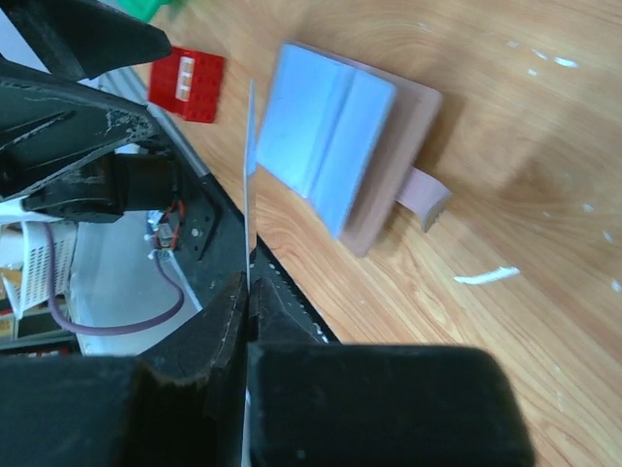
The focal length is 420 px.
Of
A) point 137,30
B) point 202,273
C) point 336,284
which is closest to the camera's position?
point 137,30

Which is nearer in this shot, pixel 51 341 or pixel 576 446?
pixel 576 446

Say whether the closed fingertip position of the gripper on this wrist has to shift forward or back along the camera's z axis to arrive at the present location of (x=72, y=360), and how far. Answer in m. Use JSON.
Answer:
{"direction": "back", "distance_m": 0.116}

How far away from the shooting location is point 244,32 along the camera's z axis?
364 mm

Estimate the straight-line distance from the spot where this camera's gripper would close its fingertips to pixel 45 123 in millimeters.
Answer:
115

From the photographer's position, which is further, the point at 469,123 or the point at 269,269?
the point at 269,269

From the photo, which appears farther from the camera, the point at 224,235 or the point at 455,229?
the point at 224,235

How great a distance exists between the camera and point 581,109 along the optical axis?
195 millimetres

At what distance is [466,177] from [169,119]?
37.1cm

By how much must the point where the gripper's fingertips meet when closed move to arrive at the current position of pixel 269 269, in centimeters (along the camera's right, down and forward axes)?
(-1.5, 1.4, 21.3)

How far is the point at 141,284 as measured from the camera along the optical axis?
1.875 feet

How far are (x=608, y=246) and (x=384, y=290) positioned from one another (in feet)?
0.397

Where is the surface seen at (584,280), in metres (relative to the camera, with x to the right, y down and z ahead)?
(0.121, 0.021, 0.199)

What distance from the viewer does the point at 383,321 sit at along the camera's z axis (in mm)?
278

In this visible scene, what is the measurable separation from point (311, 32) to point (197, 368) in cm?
29.3

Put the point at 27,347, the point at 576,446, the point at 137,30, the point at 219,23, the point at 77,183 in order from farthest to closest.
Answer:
the point at 27,347
the point at 219,23
the point at 77,183
the point at 137,30
the point at 576,446

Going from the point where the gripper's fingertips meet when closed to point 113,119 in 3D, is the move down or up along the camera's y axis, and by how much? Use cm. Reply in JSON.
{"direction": "up", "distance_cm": 6.8}

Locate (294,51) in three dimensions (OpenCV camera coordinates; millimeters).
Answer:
(-12, -132, 301)

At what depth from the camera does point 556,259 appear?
0.206 meters

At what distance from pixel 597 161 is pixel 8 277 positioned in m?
0.968

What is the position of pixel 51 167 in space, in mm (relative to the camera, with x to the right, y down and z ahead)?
(-122, -31, 184)

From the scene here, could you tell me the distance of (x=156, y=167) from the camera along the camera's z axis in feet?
1.412

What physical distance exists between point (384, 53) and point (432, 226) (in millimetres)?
111

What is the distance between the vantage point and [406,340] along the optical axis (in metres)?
0.267

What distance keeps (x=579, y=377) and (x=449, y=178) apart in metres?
0.113

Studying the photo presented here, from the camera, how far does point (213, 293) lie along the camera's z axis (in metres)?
0.422

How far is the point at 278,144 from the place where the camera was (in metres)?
0.324
